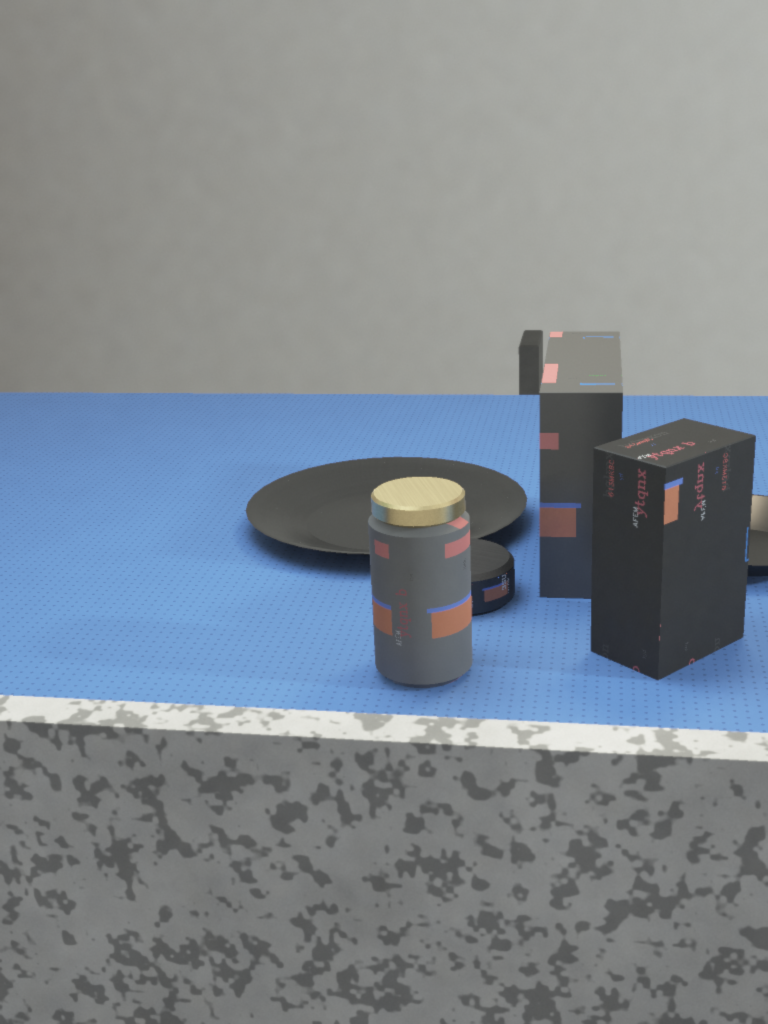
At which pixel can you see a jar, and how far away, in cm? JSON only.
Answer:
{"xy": [421, 581], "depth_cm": 84.6}

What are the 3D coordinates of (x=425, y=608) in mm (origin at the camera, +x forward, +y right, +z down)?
(853, 28, 65)

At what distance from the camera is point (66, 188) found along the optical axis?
3.993 meters

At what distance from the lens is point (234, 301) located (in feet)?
12.847

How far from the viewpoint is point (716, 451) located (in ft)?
2.795

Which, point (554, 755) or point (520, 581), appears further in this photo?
point (520, 581)

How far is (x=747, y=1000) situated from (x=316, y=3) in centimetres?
342.2

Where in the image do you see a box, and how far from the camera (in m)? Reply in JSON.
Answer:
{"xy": [670, 544], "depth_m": 0.845}

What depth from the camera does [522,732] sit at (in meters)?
0.483

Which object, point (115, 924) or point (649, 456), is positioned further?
point (649, 456)

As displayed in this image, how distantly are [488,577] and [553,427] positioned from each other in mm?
124

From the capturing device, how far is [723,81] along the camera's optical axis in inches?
126.07

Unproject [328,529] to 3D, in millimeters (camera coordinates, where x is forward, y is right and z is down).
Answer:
(1162, -51, 16)

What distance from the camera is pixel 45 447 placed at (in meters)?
1.453

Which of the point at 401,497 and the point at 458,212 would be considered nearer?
the point at 401,497

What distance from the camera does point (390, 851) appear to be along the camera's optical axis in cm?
49.9

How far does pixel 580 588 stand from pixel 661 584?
15.7 centimetres

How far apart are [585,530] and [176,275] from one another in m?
3.168

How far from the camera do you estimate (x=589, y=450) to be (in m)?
0.963
